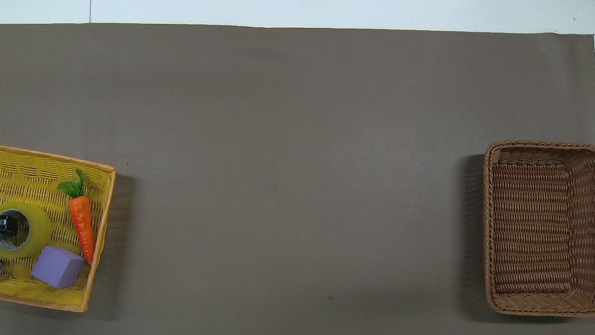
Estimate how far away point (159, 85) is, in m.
0.88
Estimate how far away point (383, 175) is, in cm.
85.7
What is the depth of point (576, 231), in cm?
82.4
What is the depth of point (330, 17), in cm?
88.9
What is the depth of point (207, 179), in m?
0.86
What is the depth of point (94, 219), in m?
0.83
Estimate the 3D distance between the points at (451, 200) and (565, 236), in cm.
24.4
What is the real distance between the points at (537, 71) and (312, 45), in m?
0.50
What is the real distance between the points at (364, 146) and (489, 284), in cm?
37.1
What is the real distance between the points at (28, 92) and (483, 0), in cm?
103.4
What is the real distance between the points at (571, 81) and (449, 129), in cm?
29.4
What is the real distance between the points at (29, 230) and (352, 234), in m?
0.67
